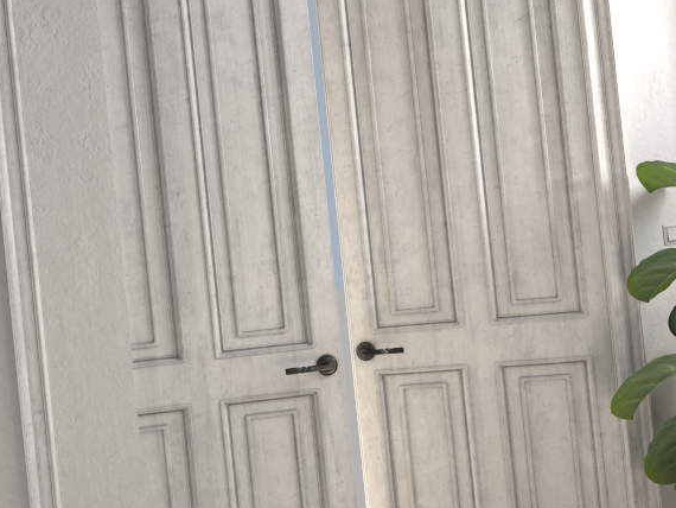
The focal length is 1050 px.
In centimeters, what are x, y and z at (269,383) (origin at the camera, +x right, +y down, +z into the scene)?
(-26, 49, 394)

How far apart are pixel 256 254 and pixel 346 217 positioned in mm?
579

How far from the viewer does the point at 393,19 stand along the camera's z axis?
4372 millimetres

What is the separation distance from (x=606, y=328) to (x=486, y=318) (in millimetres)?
464

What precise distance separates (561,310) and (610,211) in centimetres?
43

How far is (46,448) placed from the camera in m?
3.76

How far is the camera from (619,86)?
13.8 ft

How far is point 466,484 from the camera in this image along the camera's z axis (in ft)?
14.3

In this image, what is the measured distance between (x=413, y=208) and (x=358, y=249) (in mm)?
283

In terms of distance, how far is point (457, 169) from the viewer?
14.1ft

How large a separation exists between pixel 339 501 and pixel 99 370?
40.6 inches

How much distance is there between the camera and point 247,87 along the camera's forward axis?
3.97 meters

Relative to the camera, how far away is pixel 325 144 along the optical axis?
4475 centimetres

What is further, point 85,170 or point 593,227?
point 593,227

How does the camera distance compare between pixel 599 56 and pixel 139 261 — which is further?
pixel 599 56

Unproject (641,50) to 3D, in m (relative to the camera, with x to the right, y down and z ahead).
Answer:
(1.20, -0.80, 4.23)

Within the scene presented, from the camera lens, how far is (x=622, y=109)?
4213 mm

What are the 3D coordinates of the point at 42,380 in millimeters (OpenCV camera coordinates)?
(-1071, 458, 3755)

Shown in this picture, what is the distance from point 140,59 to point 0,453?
1531mm

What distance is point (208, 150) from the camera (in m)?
3.94

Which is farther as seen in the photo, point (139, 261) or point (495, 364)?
point (495, 364)
